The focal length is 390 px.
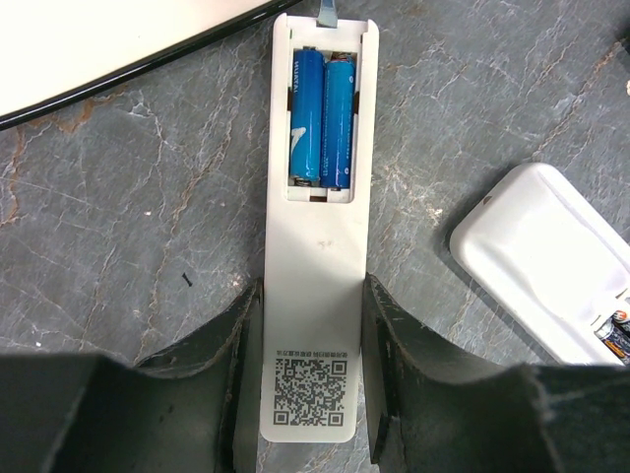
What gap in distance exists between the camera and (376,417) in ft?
0.325

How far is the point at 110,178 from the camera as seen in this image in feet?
0.483

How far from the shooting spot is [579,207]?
137 millimetres

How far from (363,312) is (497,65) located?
10.9cm

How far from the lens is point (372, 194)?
152 millimetres

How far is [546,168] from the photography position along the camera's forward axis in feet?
0.453

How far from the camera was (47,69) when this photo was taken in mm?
128

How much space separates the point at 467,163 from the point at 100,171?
0.142m

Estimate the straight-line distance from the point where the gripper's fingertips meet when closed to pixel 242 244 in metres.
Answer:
0.033

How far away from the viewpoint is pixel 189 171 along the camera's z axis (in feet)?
0.486

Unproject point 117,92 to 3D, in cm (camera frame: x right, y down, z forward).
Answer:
(-7.7, -5.5, 14.5)

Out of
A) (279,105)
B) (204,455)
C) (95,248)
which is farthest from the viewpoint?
(95,248)

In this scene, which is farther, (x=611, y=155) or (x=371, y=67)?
(x=611, y=155)

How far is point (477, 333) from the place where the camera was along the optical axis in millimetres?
159

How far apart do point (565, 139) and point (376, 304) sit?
0.357ft

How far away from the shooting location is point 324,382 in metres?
0.138

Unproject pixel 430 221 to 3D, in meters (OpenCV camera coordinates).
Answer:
(0.044, -0.006, 0.154)

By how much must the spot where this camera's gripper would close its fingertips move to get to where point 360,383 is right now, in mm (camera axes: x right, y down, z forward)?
(18, 40, 7)

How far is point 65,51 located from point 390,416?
0.492ft

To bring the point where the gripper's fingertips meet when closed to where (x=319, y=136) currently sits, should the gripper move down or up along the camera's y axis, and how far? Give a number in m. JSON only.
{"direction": "up", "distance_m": 0.053}

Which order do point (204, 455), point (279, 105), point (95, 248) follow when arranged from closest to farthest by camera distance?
point (204, 455), point (279, 105), point (95, 248)

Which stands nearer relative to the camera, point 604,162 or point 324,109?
point 324,109

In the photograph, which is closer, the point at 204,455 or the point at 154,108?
the point at 204,455

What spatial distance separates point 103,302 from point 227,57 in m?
0.106

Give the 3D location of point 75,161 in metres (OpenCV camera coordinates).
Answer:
(-0.094, -0.029, 0.146)

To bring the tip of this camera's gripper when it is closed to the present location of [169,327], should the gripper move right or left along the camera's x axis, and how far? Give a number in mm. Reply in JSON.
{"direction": "left", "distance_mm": 58}
